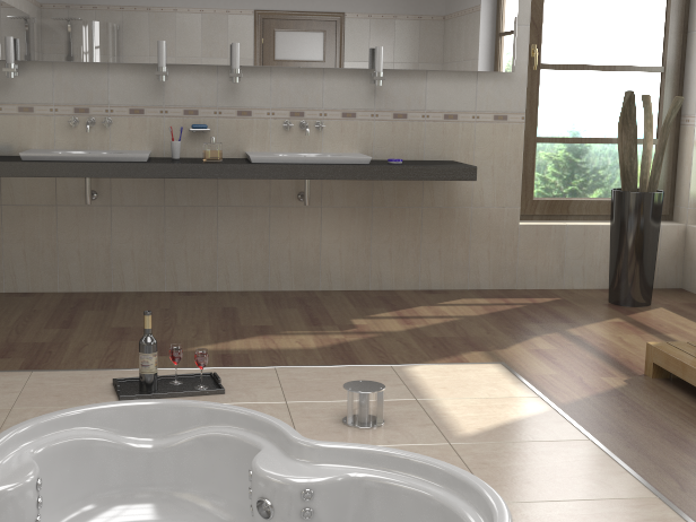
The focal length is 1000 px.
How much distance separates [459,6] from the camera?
5739mm

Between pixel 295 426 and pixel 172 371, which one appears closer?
pixel 295 426

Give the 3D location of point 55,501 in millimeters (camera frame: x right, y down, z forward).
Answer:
(-1011, 831, 3437)

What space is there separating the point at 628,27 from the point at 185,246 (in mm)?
3010

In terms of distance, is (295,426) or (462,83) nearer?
(295,426)

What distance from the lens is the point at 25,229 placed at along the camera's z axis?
564 cm

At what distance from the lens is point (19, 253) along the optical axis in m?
5.65

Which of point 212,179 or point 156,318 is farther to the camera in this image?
point 212,179

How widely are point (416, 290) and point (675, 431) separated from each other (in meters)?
2.62

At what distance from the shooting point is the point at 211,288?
5857mm

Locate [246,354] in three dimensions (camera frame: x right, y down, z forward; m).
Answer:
(-0.45, 0.41, 4.45)

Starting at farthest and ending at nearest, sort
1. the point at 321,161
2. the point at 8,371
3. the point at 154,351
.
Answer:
the point at 321,161, the point at 8,371, the point at 154,351

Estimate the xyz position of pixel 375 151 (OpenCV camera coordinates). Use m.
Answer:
(0.16, -0.64, 5.88)

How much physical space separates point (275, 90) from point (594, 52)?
2.00 meters

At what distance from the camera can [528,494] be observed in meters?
2.93

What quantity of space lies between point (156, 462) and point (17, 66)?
2711mm

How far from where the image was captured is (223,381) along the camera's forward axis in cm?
401

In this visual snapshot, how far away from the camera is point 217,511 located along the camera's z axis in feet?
11.8

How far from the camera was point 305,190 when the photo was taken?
5594mm

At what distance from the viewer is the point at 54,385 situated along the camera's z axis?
3.89 m

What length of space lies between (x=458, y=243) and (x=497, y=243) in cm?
25

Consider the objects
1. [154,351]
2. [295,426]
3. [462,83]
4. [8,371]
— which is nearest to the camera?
[295,426]

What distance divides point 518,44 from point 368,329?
206cm
